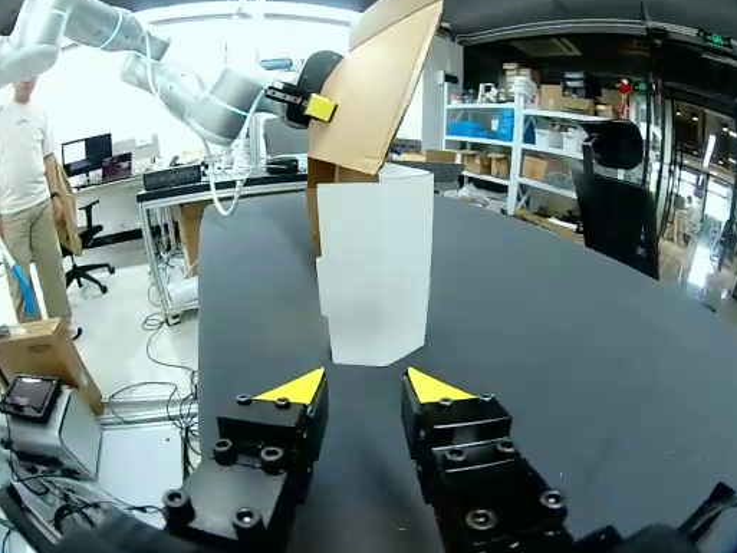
spatial distance the spot at pixel (x=322, y=168) to the spot at pixel (x=519, y=160) (centimetres): 293
the spot at pixel (x=322, y=168) range from camera (centimetres): 35
the spot at pixel (x=519, y=160) depth (centimetres): 260
camera depth of the spot at pixel (x=334, y=13) (centimetres): 232
